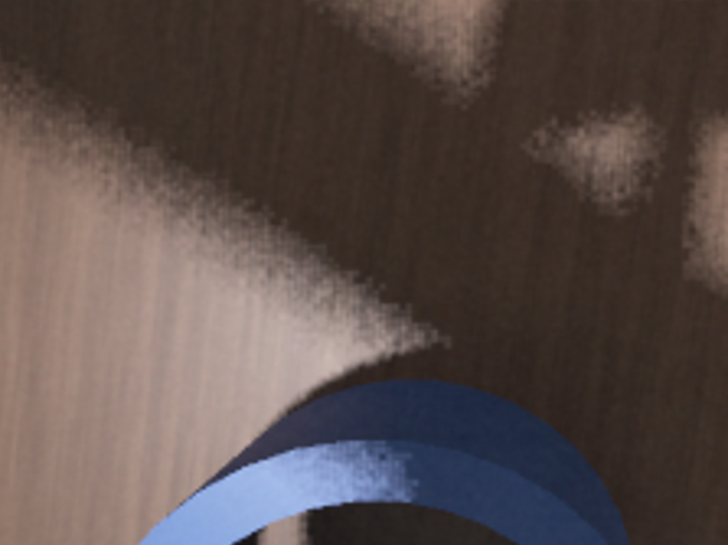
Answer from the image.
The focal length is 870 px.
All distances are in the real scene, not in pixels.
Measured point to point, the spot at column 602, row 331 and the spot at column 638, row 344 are 0.8 centimetres apart.
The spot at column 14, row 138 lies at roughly 19.2 centimetres from the camera.
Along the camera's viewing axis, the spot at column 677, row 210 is 17.0 centimetres out.
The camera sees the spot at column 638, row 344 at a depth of 17.3 centimetres.
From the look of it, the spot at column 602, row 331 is 17.4 centimetres from the camera.
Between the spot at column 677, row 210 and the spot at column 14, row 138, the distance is 13.3 centimetres.
